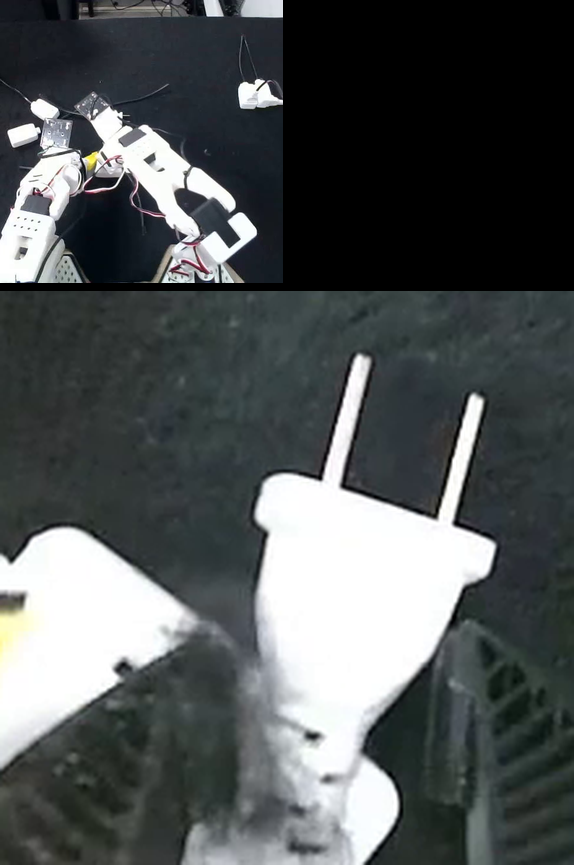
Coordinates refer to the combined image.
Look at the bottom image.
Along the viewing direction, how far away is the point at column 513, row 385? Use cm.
Looks like 13.1cm.

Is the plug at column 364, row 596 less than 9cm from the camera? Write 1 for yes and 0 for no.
0

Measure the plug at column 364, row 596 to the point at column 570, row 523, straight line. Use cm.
roughly 3.1cm

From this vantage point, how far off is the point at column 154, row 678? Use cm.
I'd say 11.8cm.

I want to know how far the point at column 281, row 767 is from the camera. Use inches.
It's about 4.8in away.

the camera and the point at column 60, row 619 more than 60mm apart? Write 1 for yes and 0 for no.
1

